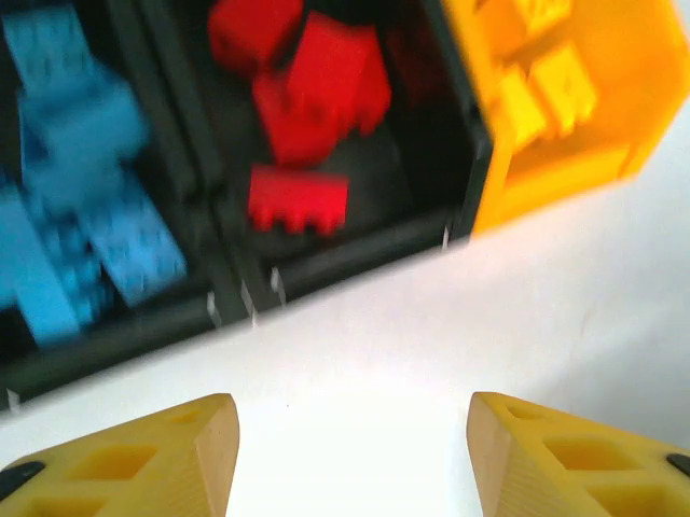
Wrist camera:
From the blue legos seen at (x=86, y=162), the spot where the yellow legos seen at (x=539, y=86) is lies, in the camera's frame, 21.1cm to the right, 6.0cm up and 7.7cm forward.
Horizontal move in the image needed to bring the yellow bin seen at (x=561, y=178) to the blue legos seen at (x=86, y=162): left.
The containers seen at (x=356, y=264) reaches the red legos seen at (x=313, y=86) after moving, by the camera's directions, 2.0cm to the left, 8.2cm up and 1.4cm back.
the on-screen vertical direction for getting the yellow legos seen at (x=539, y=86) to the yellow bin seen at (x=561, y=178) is down
